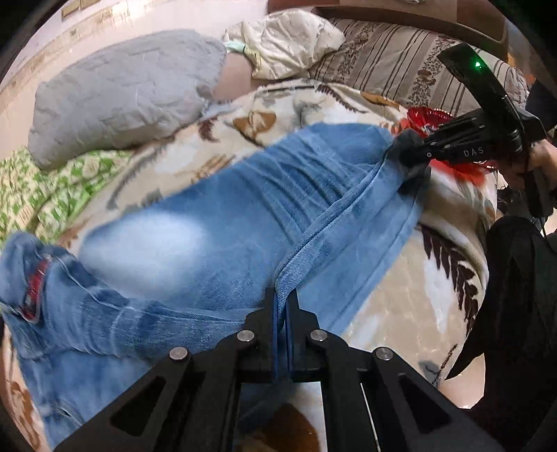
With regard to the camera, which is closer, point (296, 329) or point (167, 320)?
point (296, 329)

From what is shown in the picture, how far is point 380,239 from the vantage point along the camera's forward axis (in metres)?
0.170

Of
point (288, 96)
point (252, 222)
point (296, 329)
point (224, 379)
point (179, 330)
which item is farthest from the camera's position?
point (288, 96)

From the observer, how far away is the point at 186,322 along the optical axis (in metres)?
0.124

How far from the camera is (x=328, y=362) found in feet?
0.204

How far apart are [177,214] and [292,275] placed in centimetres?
11.9

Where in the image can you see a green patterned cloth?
(41, 194)

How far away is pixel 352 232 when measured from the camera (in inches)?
6.11

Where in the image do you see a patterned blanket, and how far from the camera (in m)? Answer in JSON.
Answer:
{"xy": [400, 296], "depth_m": 0.148}

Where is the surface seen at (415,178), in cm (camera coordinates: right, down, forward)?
(16.2, -7.1, 20.6)

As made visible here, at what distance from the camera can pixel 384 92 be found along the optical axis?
410 mm

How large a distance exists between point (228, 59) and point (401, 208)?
66.4cm

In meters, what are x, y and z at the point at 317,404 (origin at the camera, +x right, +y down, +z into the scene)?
(0.026, 0.110, 0.108)

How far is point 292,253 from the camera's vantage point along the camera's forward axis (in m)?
0.137

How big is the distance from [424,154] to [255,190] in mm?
175

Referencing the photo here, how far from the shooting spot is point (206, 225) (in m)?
0.169

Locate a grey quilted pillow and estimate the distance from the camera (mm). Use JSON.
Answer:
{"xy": [122, 90], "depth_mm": 286}

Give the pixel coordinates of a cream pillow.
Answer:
(288,45)

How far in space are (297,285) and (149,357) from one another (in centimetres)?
11.4

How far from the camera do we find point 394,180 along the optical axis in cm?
18.2

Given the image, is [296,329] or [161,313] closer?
[296,329]
